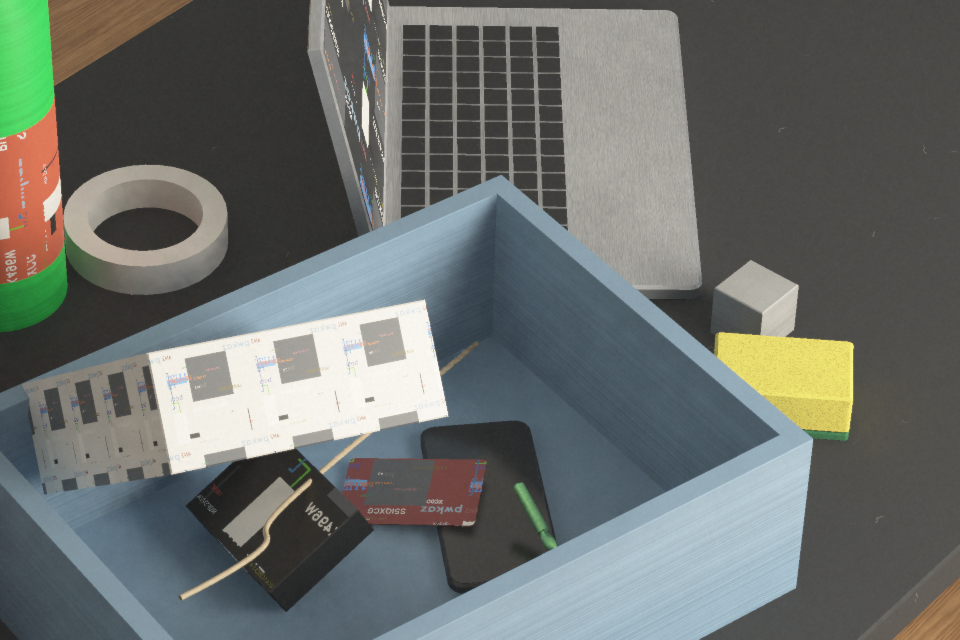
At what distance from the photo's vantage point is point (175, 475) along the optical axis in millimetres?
2116

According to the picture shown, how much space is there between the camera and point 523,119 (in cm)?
239.3

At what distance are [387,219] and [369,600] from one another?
350 millimetres

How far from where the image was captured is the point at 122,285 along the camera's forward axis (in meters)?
2.256

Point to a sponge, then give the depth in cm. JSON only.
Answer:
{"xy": [796, 378], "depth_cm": 215.7}

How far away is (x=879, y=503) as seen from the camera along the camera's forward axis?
2124mm

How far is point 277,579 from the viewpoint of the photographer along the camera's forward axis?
6.621ft

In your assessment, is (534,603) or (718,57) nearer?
(534,603)

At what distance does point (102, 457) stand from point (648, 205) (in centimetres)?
54.4

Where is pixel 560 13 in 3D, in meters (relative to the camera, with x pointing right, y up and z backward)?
(0.058, 0.221, -2.492)

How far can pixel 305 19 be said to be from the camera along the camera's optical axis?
2.500 metres

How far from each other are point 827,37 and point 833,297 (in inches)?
11.56

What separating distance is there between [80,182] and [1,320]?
162 mm

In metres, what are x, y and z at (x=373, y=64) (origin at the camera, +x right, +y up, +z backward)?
(-0.073, 0.174, -2.361)

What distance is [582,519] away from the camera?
2.103m

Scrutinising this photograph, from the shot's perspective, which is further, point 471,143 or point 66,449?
point 471,143

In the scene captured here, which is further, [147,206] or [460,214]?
[147,206]

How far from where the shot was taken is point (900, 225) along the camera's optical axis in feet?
7.657
